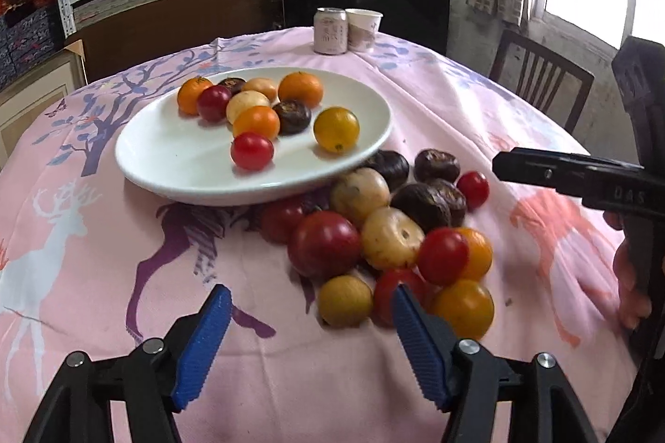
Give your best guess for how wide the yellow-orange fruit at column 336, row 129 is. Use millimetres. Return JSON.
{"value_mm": 38}

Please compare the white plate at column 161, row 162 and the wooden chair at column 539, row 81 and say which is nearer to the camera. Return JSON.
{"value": "white plate"}

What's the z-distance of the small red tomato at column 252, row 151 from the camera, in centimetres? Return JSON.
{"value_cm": 20.4}

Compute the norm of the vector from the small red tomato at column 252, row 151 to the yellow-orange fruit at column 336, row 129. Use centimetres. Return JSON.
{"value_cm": 6.7}

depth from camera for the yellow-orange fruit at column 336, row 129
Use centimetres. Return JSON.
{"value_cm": 21.5}

